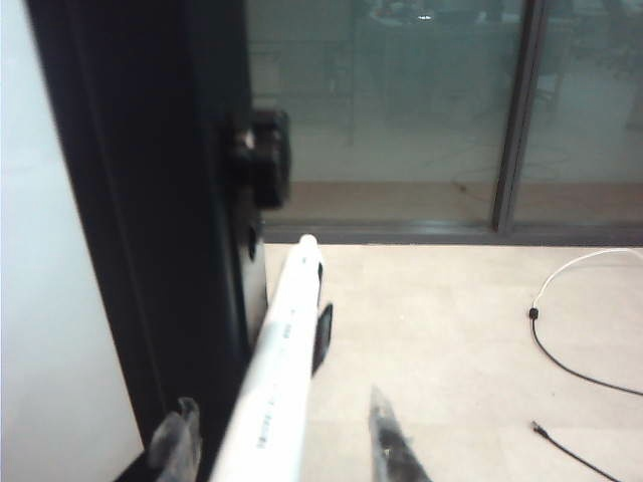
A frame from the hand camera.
range the spot at pixel x=192, y=427 to the spot at pixel x=363, y=281 (metres): 1.61
range the spot at pixel x=435, y=268 to the spot at pixel x=457, y=297 (metres): 0.20
range the spot at pixel x=500, y=21 to the spot at pixel x=176, y=456 (metres): 1.76
the spot at pixel x=500, y=21 or the spot at pixel x=192, y=427 farther away: spot at pixel x=500, y=21
the spot at pixel x=457, y=297 vs the spot at pixel x=176, y=456 depth delta (metres): 1.52
